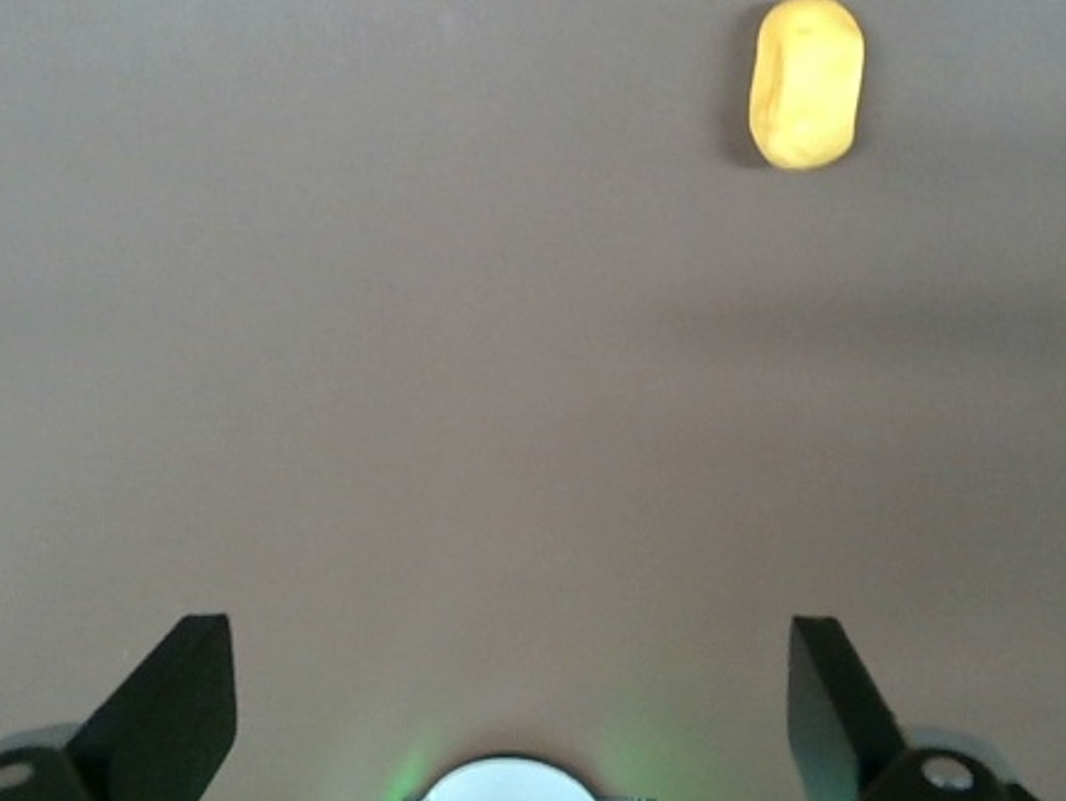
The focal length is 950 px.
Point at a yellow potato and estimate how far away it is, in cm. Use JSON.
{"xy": [811, 54], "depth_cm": 48.9}
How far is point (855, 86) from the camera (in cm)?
49.3
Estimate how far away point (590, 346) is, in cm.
59.0
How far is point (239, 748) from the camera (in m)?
0.695
